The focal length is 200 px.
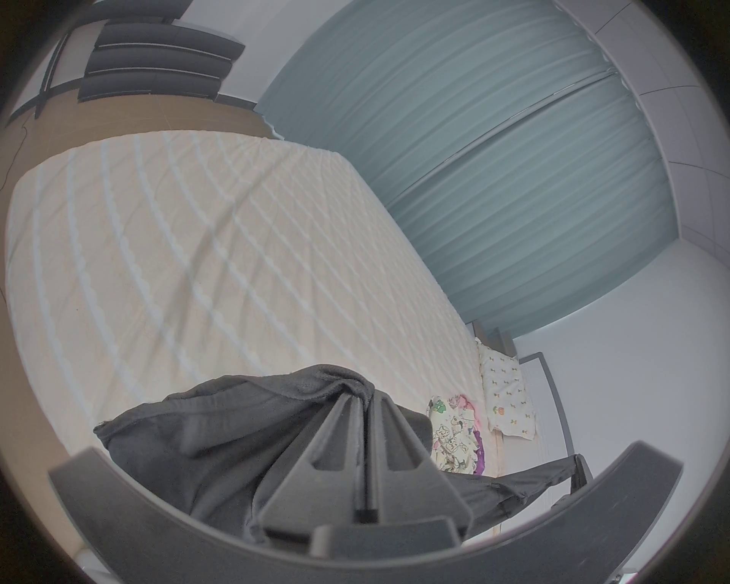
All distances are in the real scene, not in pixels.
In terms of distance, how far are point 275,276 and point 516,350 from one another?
1.917 meters

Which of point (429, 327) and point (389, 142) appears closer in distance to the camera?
point (429, 327)

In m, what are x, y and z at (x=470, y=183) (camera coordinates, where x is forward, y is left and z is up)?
(1.178, -0.752, 0.760)

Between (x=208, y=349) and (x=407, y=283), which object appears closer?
(x=208, y=349)

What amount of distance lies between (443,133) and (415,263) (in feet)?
3.170

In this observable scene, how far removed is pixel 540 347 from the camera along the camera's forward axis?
4.176ft

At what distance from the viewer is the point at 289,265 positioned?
0.412m

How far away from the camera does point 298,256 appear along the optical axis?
443mm

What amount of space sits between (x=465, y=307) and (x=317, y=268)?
61.55 inches

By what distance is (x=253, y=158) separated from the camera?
1.509 feet

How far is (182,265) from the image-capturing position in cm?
23.6

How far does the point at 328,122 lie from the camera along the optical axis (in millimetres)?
1294

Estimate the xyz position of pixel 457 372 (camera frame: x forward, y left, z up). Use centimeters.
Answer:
(85.2, -45.1, -38.7)

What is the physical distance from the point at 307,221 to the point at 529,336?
2.000 metres

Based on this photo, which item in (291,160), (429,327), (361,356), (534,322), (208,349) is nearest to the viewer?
(208,349)

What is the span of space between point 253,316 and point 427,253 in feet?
4.769

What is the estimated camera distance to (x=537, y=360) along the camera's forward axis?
1.183 meters

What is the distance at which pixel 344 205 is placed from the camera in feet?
2.471

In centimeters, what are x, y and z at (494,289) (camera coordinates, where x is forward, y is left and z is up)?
(146.9, -108.8, 2.1)

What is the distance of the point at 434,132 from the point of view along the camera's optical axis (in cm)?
109.8

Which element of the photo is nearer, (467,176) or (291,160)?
(291,160)

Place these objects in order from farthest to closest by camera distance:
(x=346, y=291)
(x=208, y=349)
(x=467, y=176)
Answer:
1. (x=467, y=176)
2. (x=346, y=291)
3. (x=208, y=349)

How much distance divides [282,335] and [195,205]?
0.299 metres
